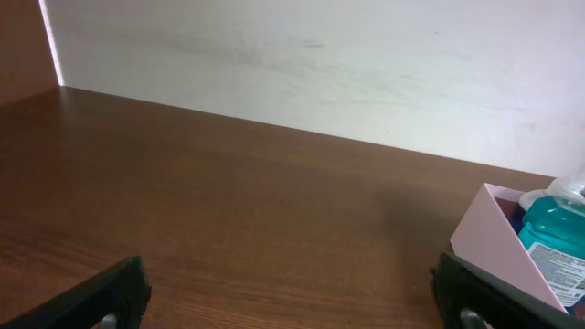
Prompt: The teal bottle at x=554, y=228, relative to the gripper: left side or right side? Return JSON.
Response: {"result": "right"}

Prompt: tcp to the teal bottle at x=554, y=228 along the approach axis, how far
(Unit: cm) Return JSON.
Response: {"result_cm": 12.5}

